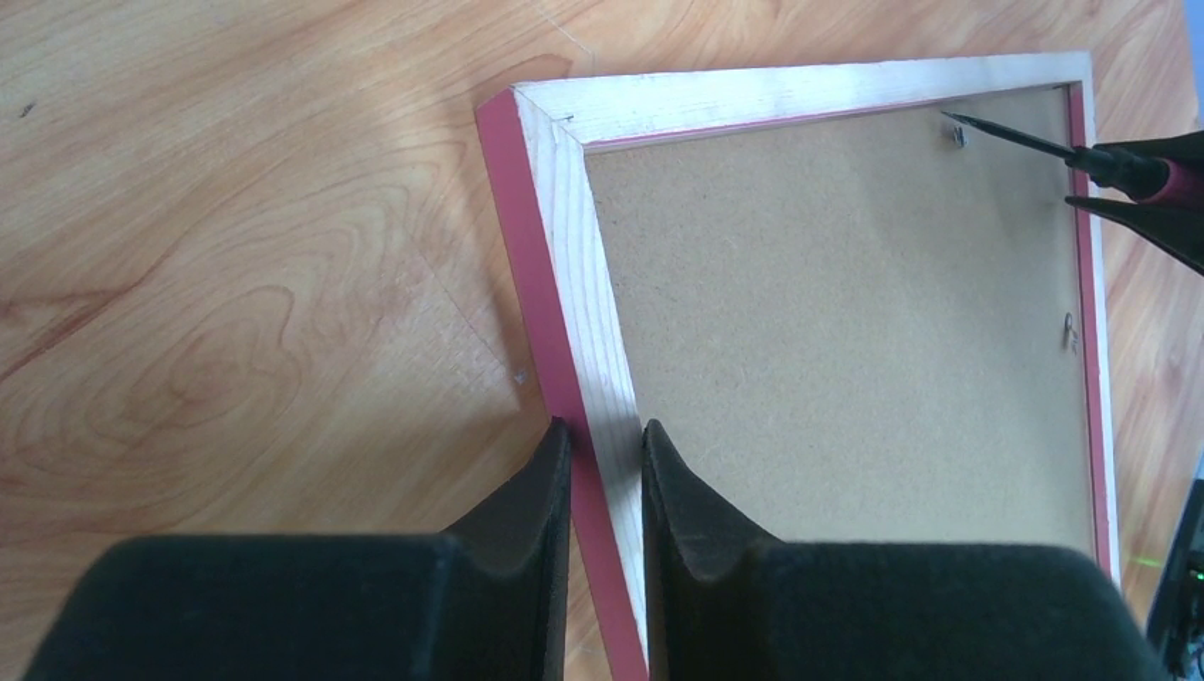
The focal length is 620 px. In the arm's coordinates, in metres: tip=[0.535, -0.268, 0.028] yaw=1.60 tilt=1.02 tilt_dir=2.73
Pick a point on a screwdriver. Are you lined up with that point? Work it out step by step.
Screwdriver: pixel (1156, 180)
Where the gripper would land if it went straight down: (609, 423)
Offset right in the picture ~ 0.242 m
Offset up in the picture ~ 0.091 m
Picture right, in the arm's axes = (cos(yaw), sin(yaw)) = (cos(1.60), sin(1.60)) = (-0.029, 1.000)
Picture up, in the arm's axes = (-sin(yaw), cos(yaw)) = (-1.000, -0.029)
Move = offset right * picture right + offset up * picture up = 0.242 * (-0.029, 1.000) + 0.091 * (-1.000, -0.029) = (-0.098, 0.239) m
New position = tip + move = (0.535, -0.268) + (-0.098, 0.239) = (0.437, -0.029) m
Distance to move = sqrt((-0.098)**2 + 0.239**2) = 0.258 m
Lined up (within 0.02 m)? 0.258 >= 0.02, so no
